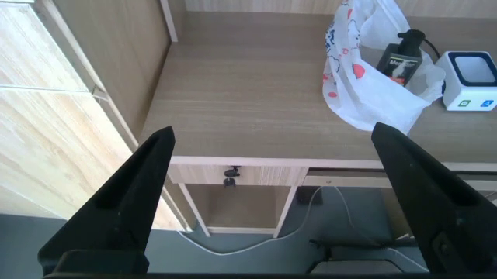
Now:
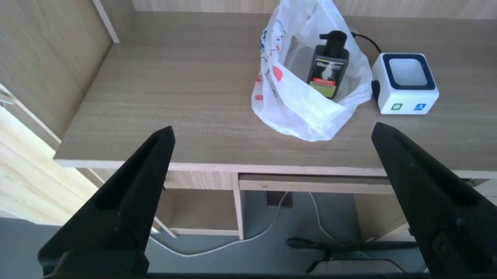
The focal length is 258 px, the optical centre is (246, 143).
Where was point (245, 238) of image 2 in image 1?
[279, 236]
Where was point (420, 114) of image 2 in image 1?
[485, 110]
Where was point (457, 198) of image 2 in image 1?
on the gripper
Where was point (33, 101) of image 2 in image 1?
[119, 97]
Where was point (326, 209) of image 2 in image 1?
[356, 207]
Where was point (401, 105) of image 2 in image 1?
[468, 101]
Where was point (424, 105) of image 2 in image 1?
[491, 101]
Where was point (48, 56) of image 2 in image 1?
[129, 54]
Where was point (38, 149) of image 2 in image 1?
[112, 145]
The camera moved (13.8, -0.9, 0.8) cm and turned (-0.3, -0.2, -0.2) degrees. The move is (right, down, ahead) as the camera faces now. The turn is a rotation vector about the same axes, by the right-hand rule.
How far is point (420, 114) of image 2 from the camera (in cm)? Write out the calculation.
Match in image 1: (485, 110)
Lens distortion: small
Corrected for the turn = (485, 110) rotated by (0.3, 0.2, 0.2) degrees = (487, 109)
Shift in x = 487 − 420 = 67 px
Pixels from centre = 487 − 246 = 241 px
Depth = (focal length × move right − pixels from centre × move ahead) / shift = (258 × 13.8 − 241 × 0.8) / 67 = (3560.4 − 192.8) / 67 = 3367.6 / 67 = 50.3 cm
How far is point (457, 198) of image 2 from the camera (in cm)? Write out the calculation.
Match in image 1: it moves with the camera, so can't triangulate
Estimated depth ≈ 8.4 cm
